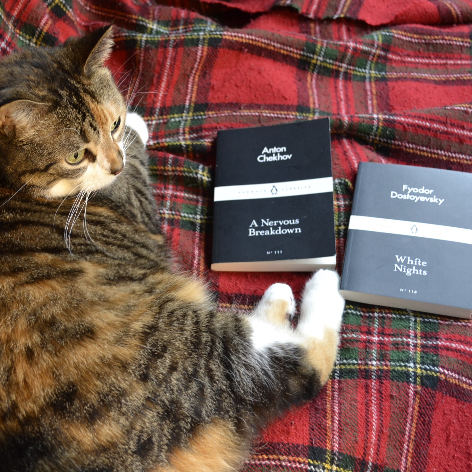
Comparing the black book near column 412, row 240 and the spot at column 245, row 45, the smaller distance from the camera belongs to the black book near column 412, row 240.
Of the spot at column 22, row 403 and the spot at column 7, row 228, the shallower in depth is the spot at column 22, row 403.
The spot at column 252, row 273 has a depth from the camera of 620 mm.
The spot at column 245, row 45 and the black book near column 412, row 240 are 265 mm apart.
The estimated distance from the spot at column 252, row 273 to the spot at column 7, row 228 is 229 mm.
